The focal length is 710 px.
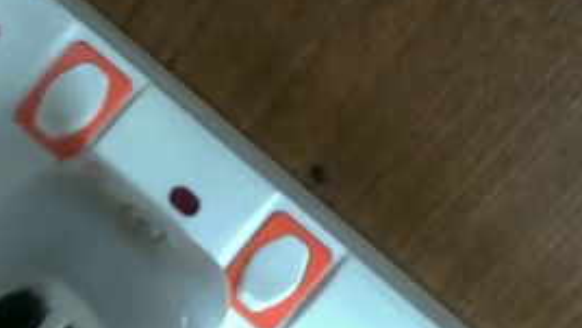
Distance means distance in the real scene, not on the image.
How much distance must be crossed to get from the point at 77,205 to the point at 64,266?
0.45 inches

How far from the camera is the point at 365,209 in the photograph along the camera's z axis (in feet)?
0.557

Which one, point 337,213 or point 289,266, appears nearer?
point 289,266

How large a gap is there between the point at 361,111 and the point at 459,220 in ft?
0.113

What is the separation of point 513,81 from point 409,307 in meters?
0.056

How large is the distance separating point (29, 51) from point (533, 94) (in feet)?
0.367

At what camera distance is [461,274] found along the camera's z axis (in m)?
0.169

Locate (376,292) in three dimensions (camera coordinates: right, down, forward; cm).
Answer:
(1.8, 2.7, 15.1)

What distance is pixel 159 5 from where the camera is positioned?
6.70 inches

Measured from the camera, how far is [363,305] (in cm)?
14.9

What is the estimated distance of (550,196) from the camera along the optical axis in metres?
0.163

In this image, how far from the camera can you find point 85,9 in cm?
16.4

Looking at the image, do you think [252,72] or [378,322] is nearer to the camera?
[378,322]

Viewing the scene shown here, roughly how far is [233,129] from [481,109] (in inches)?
2.25

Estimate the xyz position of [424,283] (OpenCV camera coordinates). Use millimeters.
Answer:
(32, 29, 170)

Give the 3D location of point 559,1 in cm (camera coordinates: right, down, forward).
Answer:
(5.9, -3.6, 15.7)

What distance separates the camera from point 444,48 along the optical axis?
0.531 ft

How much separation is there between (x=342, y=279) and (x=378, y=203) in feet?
0.086

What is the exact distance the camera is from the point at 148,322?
122 mm

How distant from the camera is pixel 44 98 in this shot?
5.97 inches
